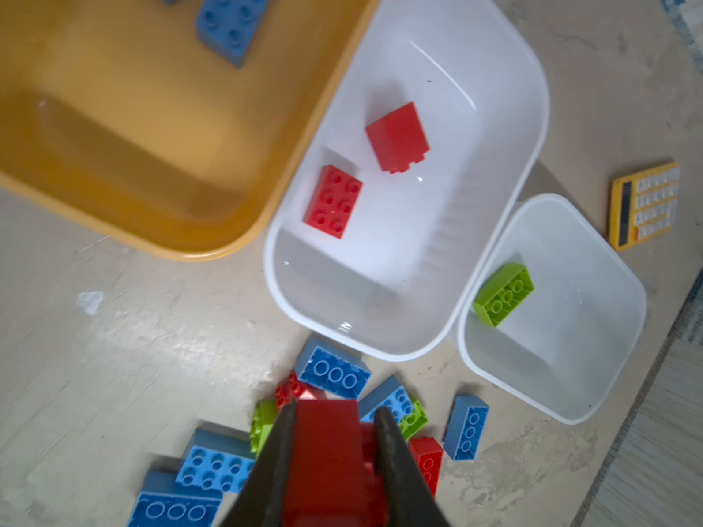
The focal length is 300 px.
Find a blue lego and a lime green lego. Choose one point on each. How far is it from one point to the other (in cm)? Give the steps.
Blue lego: at (468, 416), depth: about 33.2 cm
Lime green lego: at (507, 289), depth: about 31.2 cm
Difference across the image: about 13.9 cm
Depth difference = 33.2 - 31.2 = 2.0 cm
Distance = sqrt(difference across the image^2 + depth difference^2) = sqrt(13.9^2 + 2.0^2) = 14.0 cm
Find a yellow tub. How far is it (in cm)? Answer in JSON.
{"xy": [86, 103], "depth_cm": 19.2}
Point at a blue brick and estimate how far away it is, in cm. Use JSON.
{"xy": [327, 368], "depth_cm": 26.2}
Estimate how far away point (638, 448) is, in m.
0.496
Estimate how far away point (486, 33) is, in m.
0.221
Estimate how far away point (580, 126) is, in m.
0.339
